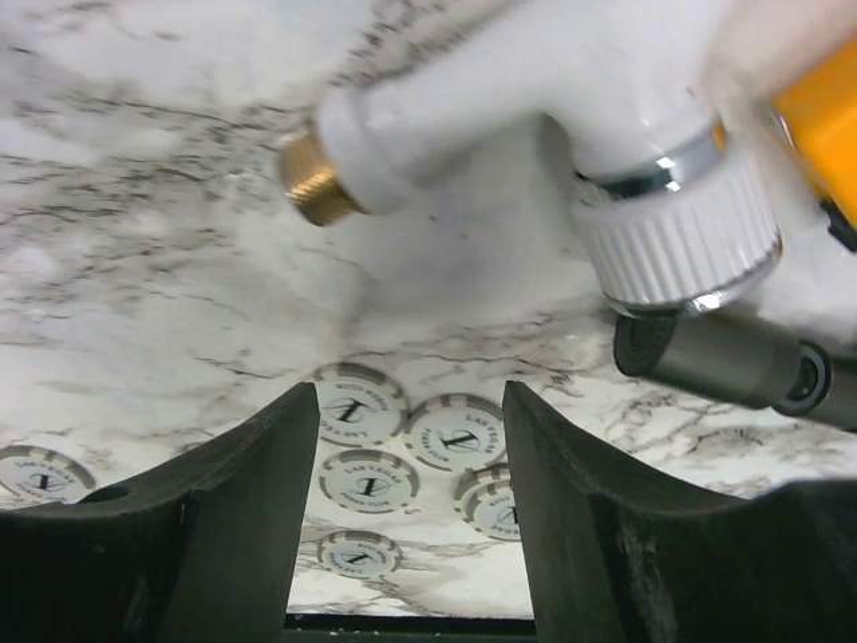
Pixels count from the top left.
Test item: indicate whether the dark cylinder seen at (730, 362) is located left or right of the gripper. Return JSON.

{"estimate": "right"}

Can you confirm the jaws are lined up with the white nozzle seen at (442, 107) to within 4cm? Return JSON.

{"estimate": false}

